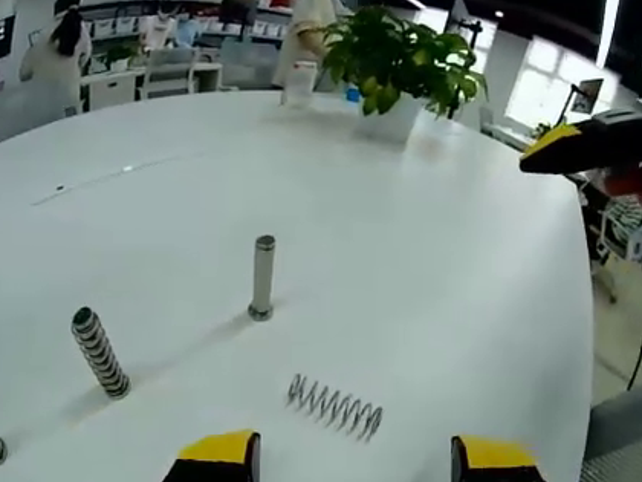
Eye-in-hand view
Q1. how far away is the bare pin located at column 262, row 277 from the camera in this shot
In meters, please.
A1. 0.193 m

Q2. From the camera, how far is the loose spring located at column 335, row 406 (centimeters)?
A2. 16.0 cm

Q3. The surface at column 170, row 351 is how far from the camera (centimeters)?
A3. 17.3 cm

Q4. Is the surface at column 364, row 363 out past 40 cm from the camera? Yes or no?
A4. No

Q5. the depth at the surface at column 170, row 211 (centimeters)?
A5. 30.7 cm

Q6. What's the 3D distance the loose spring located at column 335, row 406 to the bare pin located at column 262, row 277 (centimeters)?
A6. 8.7 cm

